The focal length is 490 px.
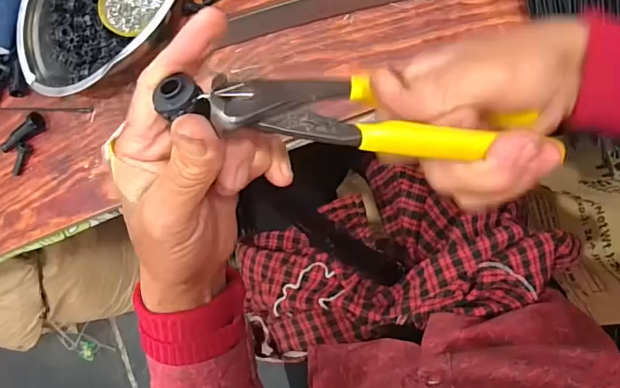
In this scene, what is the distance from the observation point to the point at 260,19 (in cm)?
45.9

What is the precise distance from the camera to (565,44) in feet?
0.70

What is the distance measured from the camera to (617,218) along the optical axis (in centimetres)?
73.4

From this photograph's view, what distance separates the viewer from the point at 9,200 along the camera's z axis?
49.9 cm

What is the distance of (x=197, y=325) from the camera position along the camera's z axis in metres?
0.28

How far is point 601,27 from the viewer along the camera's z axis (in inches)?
8.40

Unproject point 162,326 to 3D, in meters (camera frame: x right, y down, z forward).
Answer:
(-0.087, 0.079, 0.272)

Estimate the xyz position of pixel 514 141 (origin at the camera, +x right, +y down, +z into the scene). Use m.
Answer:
(0.086, -0.022, 0.191)

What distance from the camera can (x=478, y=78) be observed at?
0.651 ft

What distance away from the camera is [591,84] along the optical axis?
0.22 m

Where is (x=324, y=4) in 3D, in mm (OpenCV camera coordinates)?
(15, -185, 449)

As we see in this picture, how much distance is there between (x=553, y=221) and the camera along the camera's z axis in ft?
2.92
